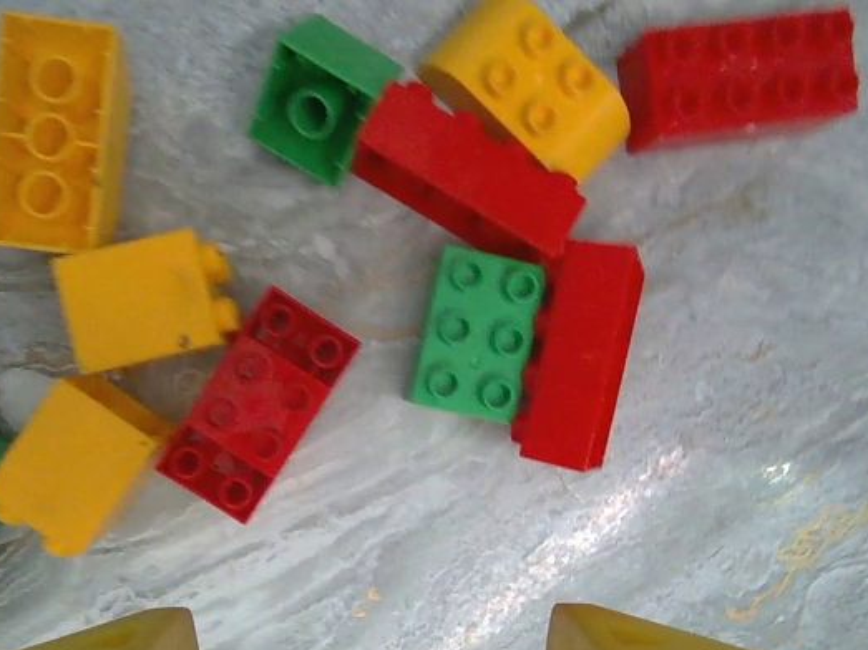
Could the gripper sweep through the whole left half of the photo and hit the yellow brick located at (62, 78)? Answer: yes
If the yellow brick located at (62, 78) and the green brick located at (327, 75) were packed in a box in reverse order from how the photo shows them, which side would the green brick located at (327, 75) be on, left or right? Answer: left
